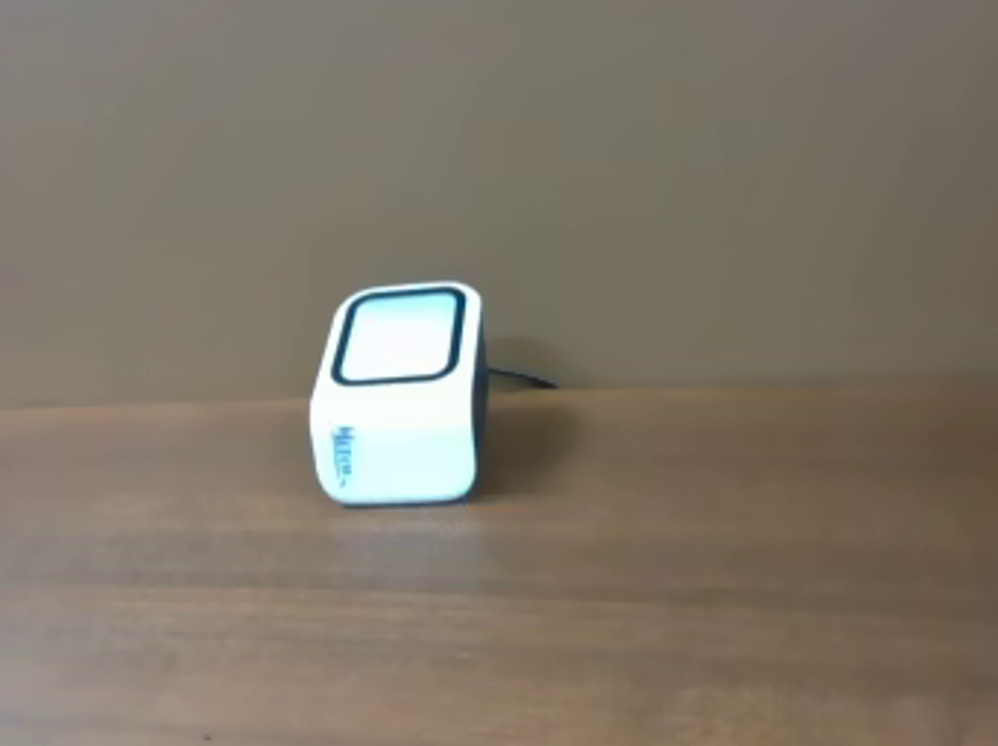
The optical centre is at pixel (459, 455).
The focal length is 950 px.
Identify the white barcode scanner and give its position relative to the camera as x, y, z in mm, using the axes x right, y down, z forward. -30, -33, 503
